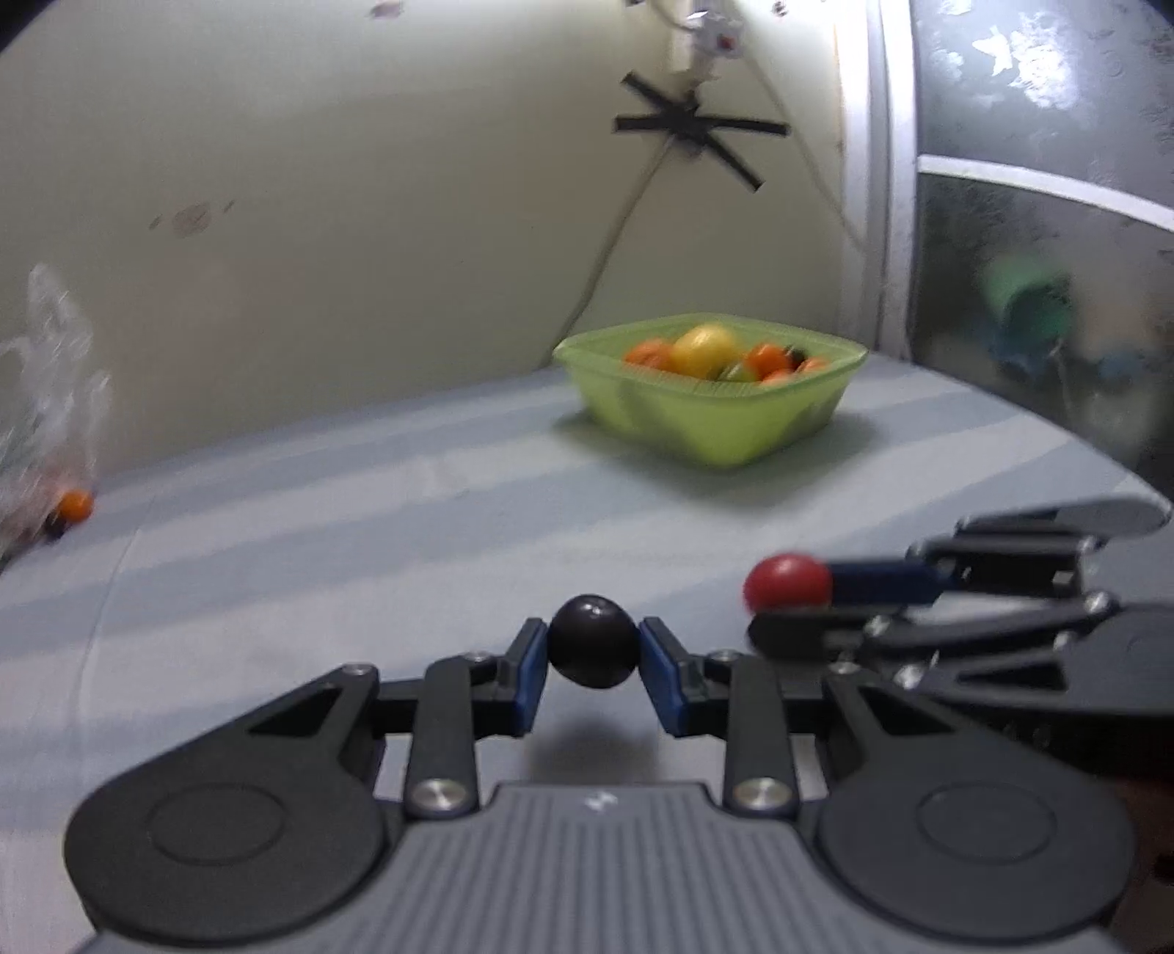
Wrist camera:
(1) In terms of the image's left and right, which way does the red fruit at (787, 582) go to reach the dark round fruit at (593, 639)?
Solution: left
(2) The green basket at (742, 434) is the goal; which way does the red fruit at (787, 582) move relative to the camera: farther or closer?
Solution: farther
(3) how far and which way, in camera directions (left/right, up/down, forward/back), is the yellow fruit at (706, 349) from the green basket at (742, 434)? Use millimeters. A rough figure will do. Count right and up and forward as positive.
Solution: (-10, +58, +39)
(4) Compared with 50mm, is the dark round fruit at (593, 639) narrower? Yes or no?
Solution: yes
